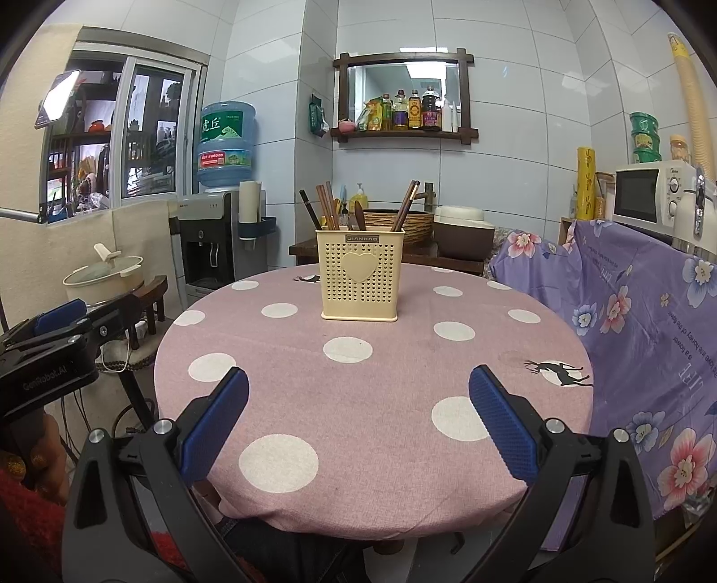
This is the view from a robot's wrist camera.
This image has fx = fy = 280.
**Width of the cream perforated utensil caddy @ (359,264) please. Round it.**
13cm

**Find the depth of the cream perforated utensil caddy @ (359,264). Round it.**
44cm

